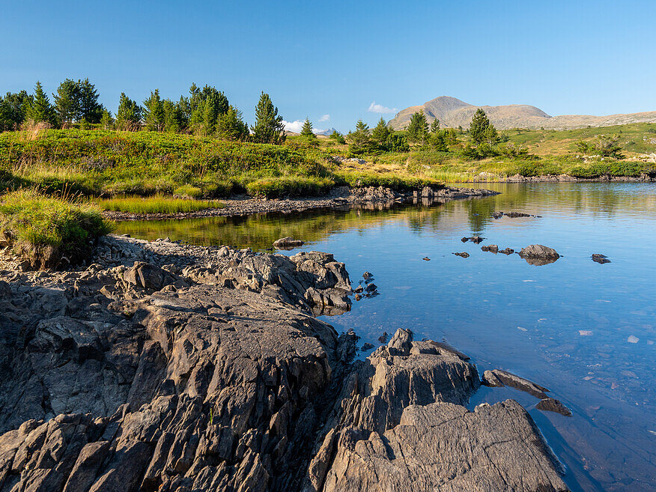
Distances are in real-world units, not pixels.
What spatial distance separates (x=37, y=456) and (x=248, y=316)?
4.20 metres

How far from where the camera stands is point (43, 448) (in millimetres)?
4339

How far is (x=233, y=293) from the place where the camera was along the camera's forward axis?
9811mm

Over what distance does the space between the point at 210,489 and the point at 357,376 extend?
2995 millimetres

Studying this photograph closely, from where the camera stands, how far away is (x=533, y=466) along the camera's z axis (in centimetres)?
497

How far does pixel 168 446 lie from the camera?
4.56 meters

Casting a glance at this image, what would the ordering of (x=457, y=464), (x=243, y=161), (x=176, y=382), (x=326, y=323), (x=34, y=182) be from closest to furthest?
1. (x=457, y=464)
2. (x=176, y=382)
3. (x=326, y=323)
4. (x=34, y=182)
5. (x=243, y=161)

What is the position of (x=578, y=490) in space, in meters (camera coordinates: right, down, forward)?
(3.40, 3.33, 4.96)

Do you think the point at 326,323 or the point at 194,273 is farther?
the point at 194,273

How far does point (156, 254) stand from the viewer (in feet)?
46.1

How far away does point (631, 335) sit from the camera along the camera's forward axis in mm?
9663

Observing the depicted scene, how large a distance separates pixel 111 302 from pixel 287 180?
1399 inches

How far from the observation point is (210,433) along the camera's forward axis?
474cm

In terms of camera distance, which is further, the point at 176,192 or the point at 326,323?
the point at 176,192

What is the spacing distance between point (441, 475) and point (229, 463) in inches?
100

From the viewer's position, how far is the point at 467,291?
528 inches

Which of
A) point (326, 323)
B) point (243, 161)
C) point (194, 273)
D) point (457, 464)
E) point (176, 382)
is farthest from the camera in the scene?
point (243, 161)

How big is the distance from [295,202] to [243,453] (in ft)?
122

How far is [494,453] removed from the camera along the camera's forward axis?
506cm

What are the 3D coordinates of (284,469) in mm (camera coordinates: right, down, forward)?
(-549, 2841, 4879)

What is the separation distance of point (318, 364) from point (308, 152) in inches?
2425

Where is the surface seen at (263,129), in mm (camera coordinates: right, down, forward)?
(-12564, -23049, 78251)

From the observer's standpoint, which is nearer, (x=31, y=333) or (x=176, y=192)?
(x=31, y=333)
